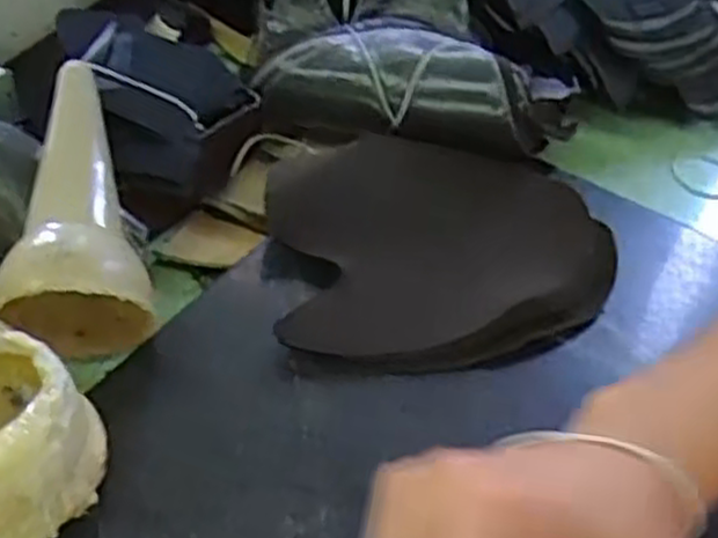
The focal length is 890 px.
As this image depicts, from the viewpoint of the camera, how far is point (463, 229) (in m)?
0.464

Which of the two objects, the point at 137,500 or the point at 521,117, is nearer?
the point at 137,500

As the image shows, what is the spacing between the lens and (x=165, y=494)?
1.155ft

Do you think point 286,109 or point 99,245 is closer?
point 99,245

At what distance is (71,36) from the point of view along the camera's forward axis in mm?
505

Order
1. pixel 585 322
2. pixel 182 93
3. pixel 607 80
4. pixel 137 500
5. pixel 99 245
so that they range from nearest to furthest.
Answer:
1. pixel 137 500
2. pixel 99 245
3. pixel 585 322
4. pixel 182 93
5. pixel 607 80

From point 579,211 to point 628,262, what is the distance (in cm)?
3.8

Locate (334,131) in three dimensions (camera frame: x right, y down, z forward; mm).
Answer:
(-15, -83, 538)

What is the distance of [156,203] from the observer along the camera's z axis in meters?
0.473

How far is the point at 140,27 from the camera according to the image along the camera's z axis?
1.782ft

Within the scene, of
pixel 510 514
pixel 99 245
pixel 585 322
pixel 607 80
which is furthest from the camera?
pixel 607 80

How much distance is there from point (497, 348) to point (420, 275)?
53 millimetres

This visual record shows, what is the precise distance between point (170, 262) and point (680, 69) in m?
0.354

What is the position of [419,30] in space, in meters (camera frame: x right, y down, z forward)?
(0.036, -0.142, 0.533)

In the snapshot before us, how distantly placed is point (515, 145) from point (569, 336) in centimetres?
11.7

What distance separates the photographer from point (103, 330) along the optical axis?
16.86 inches

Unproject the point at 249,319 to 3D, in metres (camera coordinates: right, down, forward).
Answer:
(-0.053, 0.025, 0.425)

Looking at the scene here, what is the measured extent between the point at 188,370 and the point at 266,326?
0.149ft

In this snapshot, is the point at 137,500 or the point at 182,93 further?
the point at 182,93

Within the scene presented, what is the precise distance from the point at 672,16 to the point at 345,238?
29.3 centimetres

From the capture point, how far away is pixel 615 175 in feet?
1.891

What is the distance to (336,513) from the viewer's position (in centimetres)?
35.6

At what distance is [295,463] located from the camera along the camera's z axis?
370mm
